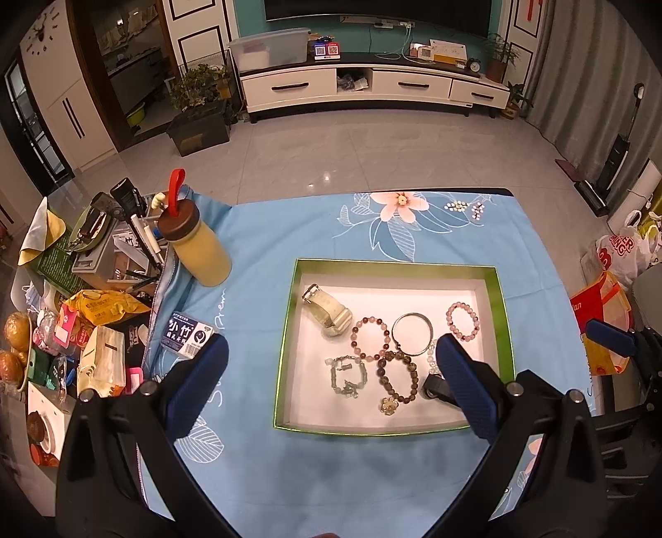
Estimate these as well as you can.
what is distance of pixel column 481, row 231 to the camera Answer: 42.9 centimetres
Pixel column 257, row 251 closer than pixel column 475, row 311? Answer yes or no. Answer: no
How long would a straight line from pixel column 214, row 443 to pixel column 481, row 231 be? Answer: 57.3 centimetres
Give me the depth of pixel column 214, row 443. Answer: 25.5 centimetres
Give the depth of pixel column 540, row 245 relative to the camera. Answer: 40.6 centimetres
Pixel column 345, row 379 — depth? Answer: 30.5 centimetres
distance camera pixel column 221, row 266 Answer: 37.6 centimetres
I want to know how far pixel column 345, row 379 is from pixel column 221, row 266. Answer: 25.0 centimetres
